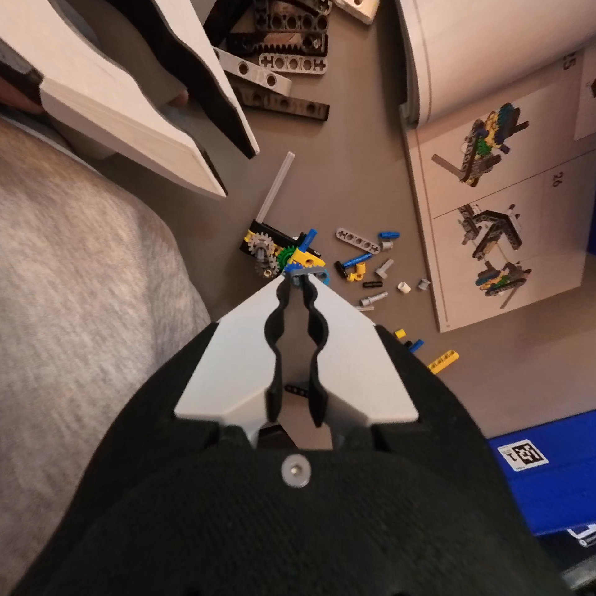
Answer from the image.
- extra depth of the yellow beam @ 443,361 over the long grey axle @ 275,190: 0.09m.
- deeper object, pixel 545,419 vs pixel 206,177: Pixel 545,419.
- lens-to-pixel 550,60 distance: 0.13m.
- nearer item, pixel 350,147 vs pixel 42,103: Pixel 42,103.
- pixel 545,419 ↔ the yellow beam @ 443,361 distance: 0.22m.
